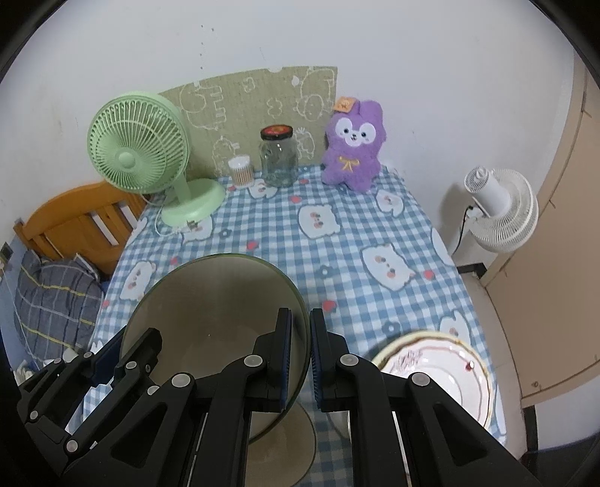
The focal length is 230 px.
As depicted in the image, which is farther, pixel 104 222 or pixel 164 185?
pixel 104 222

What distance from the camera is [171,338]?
13.9cm

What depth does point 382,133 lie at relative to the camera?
1.449 feet

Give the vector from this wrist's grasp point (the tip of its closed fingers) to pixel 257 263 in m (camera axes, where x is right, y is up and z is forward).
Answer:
(-0.025, 0.033, 0.007)

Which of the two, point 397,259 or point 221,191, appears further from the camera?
point 221,191

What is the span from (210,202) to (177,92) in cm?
29.1

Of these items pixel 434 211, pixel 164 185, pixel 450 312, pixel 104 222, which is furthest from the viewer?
pixel 434 211

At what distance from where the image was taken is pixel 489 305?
102.1cm

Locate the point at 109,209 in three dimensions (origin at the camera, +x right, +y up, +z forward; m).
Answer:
(-0.617, 0.156, 0.558)

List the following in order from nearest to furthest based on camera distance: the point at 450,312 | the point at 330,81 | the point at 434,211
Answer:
the point at 450,312
the point at 330,81
the point at 434,211

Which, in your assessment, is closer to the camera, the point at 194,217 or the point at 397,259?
the point at 397,259

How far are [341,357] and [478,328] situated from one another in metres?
0.366

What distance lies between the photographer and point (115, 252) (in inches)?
28.17

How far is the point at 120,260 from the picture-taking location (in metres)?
0.418

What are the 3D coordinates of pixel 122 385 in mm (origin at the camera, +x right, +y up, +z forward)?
(-81, -59, 71)

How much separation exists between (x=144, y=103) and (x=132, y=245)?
1.088 feet

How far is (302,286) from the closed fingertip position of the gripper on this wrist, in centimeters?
23.7

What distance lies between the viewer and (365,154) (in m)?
0.456

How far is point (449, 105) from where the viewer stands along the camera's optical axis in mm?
437

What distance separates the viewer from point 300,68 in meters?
0.385

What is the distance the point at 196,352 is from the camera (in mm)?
147

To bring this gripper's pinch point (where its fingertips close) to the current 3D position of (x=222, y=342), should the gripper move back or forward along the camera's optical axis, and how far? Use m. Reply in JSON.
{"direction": "forward", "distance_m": 0.022}

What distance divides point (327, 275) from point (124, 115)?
16.77 inches

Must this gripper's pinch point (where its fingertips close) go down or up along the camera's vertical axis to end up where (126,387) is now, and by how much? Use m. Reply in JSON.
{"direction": "down", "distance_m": 0.022}

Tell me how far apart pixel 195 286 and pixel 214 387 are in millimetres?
96

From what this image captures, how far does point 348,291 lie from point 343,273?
0.034 m

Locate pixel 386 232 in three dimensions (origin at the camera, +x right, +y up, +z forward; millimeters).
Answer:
(174, 50, 434)
